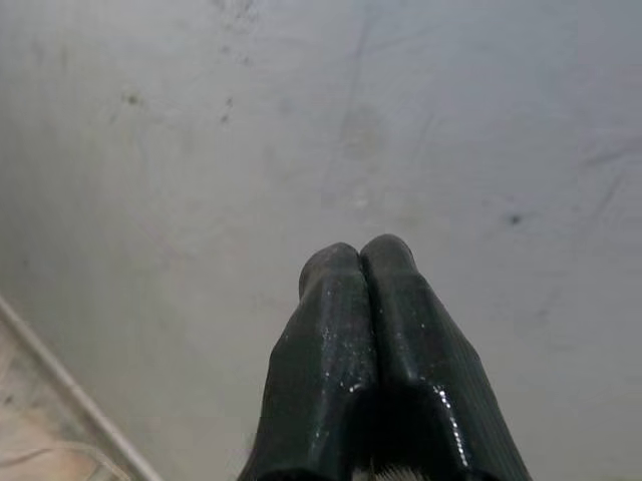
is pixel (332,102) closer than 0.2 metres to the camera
no
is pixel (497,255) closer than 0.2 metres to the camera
no
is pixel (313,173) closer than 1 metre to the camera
yes
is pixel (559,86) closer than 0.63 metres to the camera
yes
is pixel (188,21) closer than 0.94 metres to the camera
yes
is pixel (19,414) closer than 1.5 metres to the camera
yes
